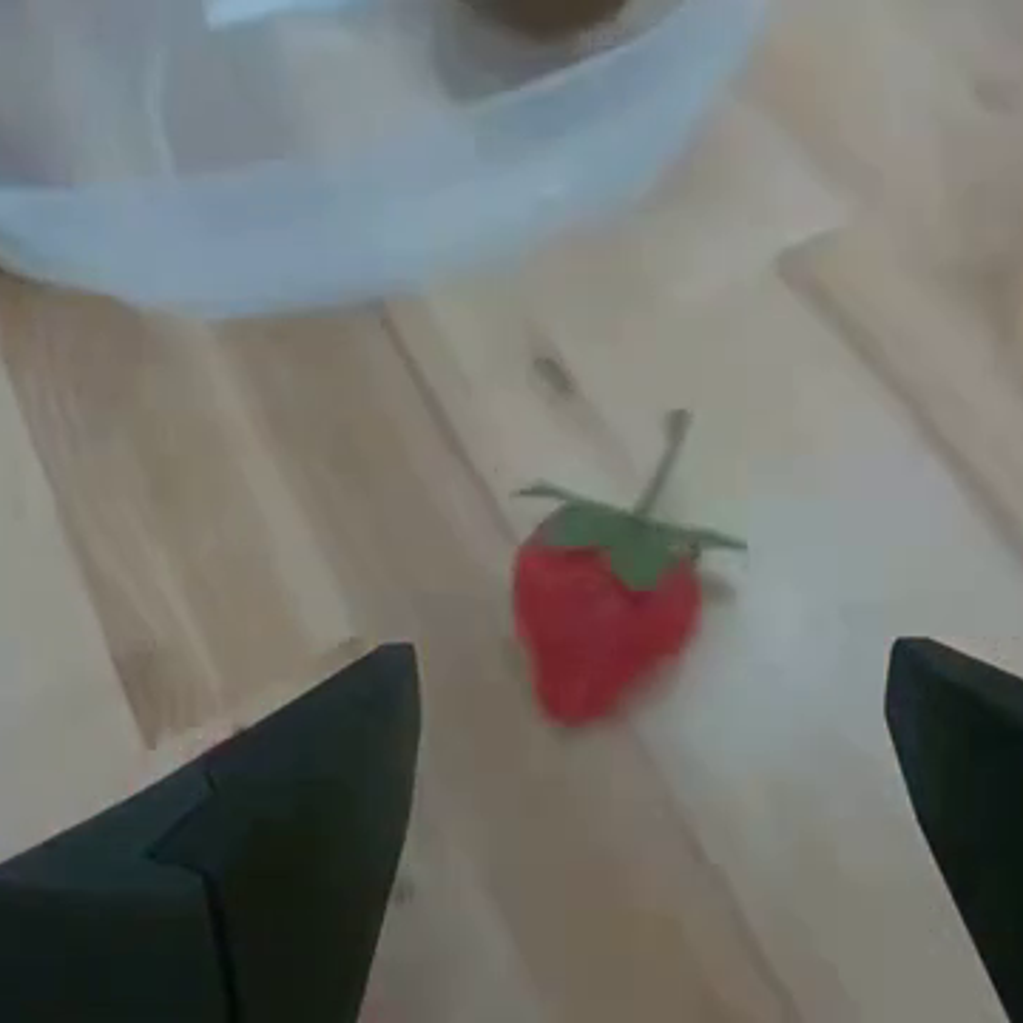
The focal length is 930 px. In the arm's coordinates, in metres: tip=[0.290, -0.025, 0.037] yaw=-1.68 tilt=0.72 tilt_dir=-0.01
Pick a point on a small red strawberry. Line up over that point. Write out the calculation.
Small red strawberry: pixel (603, 615)
Where the gripper would land: (657, 735)
Offset right in the picture ~ -0.009 m
Offset up in the picture ~ 0.019 m
Picture right, in the arm's axes = (cos(yaw), sin(yaw)) = (cos(-1.68), sin(-1.68)) = (-0.109, -0.994)
Picture up, in the arm's axes = (-sin(yaw), cos(yaw)) = (0.994, -0.109)
Move = offset right * picture right + offset up * picture up = -0.009 * (-0.109, -0.994) + 0.019 * (0.994, -0.109) = (0.020, 0.007) m
Target = tip + move = (0.290, -0.025) + (0.020, 0.007) = (0.310, -0.018) m
Distance to move = sqrt(0.020**2 + 0.007**2) = 0.021 m
Lined up to begin with (within 0.02 m)? 0.021 >= 0.02, so no
